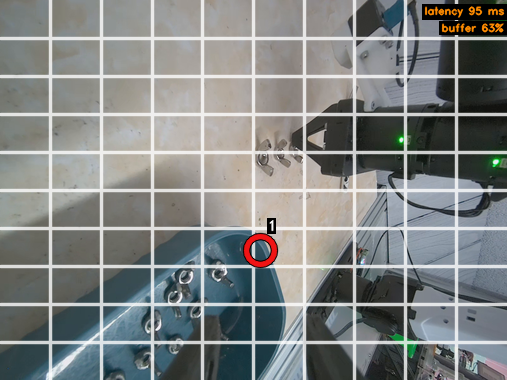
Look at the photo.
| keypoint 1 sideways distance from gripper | 6 mm to the right |
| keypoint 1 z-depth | 187 mm |
